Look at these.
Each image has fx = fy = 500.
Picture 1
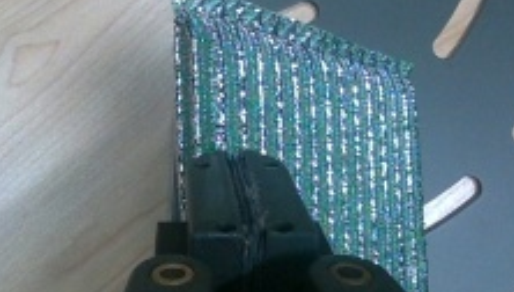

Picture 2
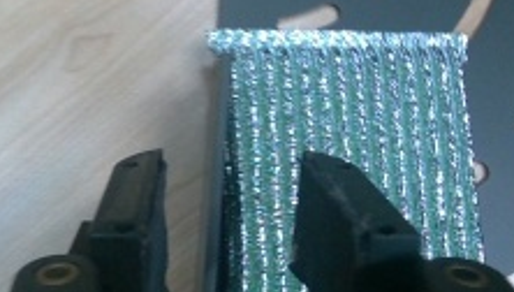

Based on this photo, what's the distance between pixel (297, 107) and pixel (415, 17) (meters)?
Approx. 0.069 m.
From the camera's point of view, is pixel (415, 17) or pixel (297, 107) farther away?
Pixel (415, 17).
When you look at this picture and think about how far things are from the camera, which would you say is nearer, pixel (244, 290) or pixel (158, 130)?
Pixel (244, 290).
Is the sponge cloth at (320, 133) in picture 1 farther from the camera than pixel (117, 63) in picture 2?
No.
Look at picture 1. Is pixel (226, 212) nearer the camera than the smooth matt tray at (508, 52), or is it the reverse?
Pixel (226, 212).
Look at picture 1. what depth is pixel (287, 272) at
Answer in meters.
Approx. 0.082 m.
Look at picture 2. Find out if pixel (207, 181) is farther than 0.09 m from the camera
Yes.
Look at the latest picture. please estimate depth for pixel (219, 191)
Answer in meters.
Approx. 0.164 m.
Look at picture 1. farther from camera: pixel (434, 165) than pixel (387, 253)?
Yes.
